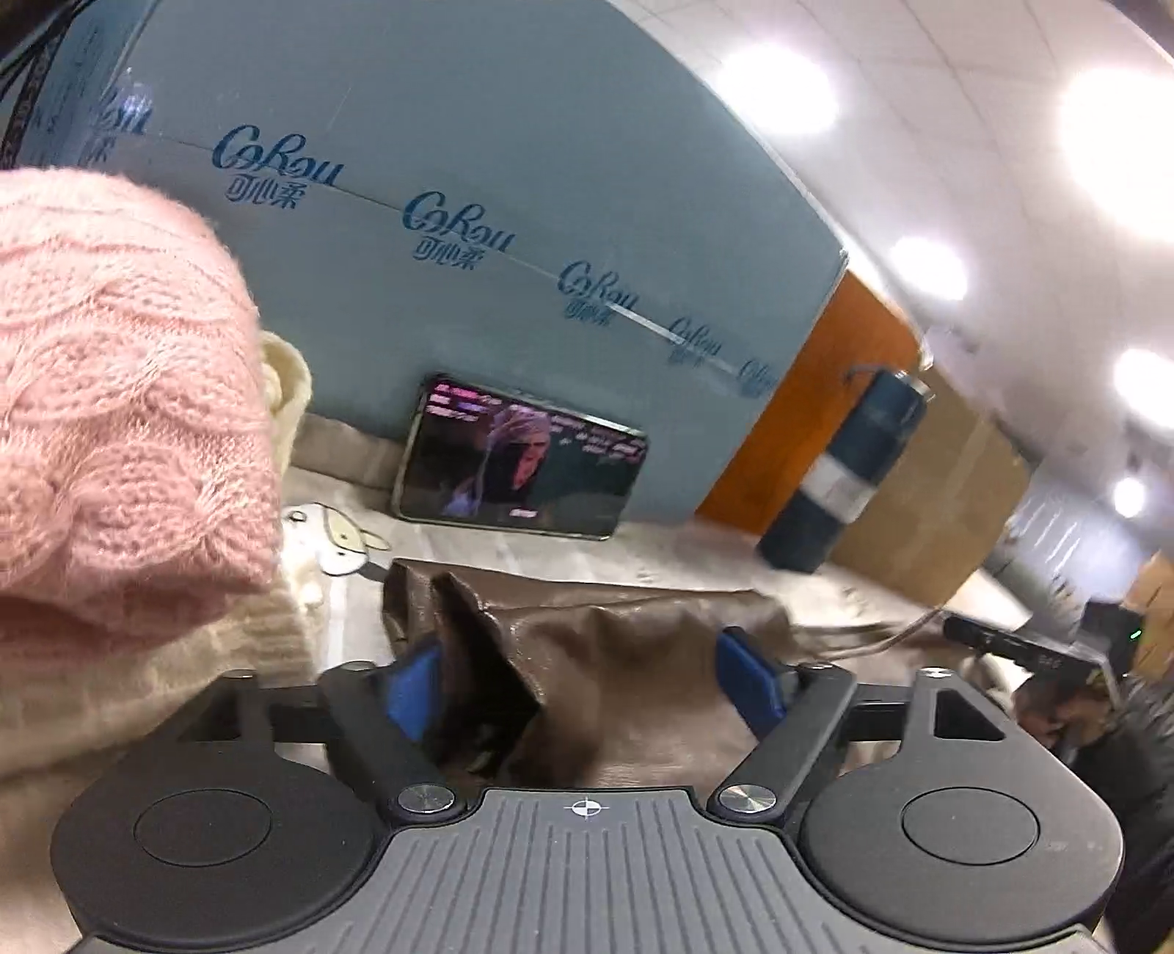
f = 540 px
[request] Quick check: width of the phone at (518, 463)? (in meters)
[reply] 0.074
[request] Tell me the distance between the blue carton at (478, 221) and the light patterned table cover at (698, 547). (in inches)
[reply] 11.9
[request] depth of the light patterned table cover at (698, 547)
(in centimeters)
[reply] 43.0
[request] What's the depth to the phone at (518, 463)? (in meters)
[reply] 0.288
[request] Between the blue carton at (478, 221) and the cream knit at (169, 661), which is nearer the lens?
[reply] cream knit
